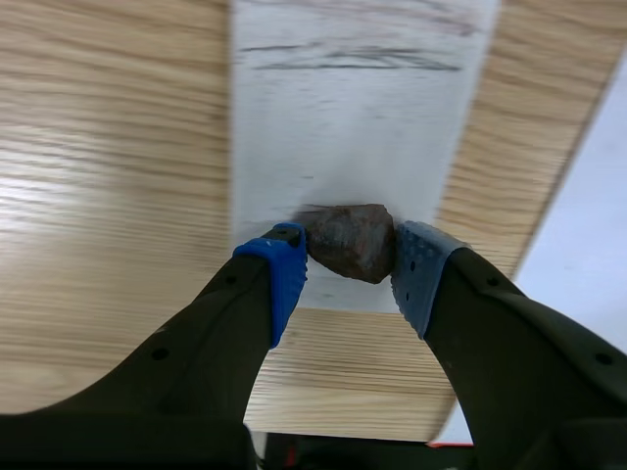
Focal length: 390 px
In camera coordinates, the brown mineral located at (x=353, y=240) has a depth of 5.2 in.
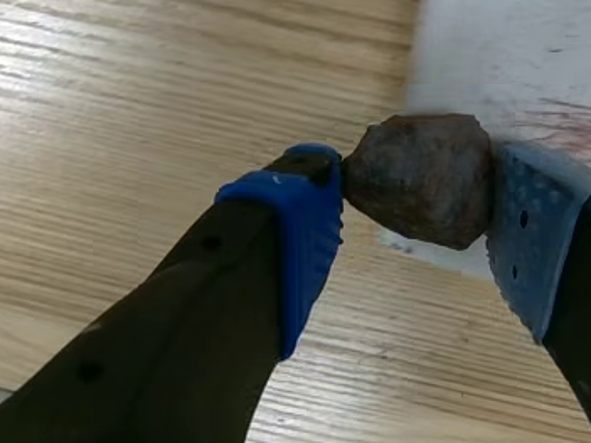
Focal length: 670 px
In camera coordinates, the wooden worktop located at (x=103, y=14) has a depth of 5.1 in.
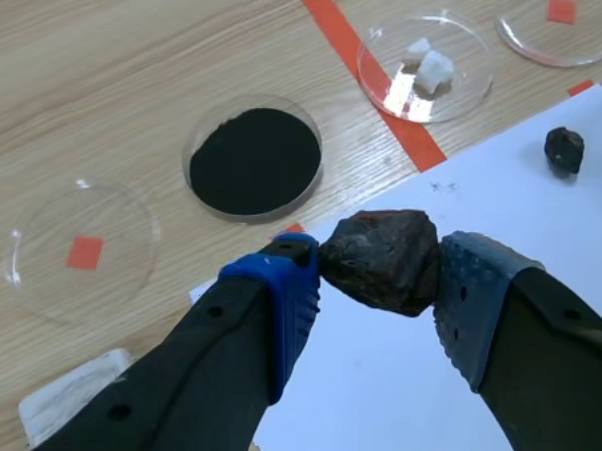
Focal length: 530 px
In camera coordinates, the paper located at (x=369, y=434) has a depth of 10.4 in.
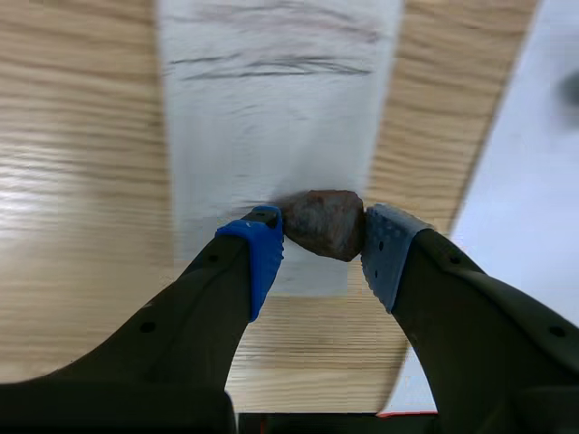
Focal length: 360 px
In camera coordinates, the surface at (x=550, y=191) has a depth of 5.3 in.
